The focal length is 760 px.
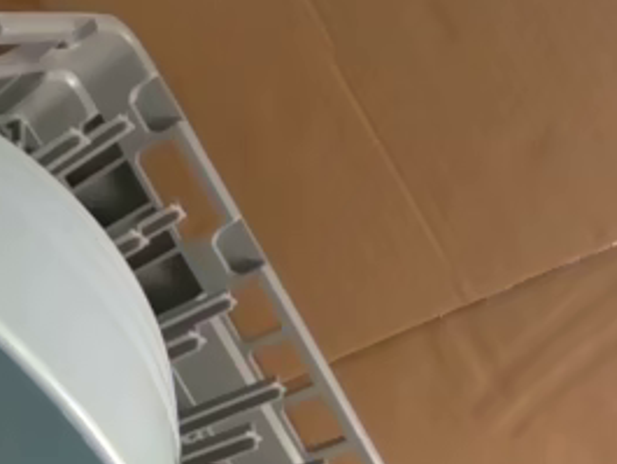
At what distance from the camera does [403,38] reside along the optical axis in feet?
1.756

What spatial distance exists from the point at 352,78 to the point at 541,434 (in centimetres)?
30.3

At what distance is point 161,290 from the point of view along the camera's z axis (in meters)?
0.452

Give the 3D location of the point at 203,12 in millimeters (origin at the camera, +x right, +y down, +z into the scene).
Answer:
(-78, -160, 553)

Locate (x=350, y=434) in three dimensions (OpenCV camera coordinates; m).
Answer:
(0.024, 0.122, 0.465)

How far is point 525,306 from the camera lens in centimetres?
58.0

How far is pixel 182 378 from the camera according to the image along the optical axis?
17.64 inches

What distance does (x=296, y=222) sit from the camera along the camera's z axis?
1.930ft

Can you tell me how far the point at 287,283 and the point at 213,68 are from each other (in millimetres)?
175

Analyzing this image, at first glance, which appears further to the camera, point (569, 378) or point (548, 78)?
point (569, 378)

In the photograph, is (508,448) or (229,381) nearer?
(229,381)

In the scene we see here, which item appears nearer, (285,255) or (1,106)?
(1,106)

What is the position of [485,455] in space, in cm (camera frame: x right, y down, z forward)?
(13.5, 17.5, 62.1)

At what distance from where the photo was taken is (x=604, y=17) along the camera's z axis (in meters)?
0.512

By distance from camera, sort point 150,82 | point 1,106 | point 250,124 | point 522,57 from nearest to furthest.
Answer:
point 1,106, point 150,82, point 522,57, point 250,124

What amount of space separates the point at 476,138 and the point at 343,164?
0.091 m

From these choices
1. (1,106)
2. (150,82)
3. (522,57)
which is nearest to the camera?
(1,106)

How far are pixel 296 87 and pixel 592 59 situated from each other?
18.9 cm

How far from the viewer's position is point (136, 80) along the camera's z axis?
0.431 m

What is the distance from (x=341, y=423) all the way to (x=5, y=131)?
26.4 centimetres

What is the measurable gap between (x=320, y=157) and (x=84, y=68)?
0.666ft

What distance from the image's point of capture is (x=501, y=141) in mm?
545

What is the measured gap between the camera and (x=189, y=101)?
573mm
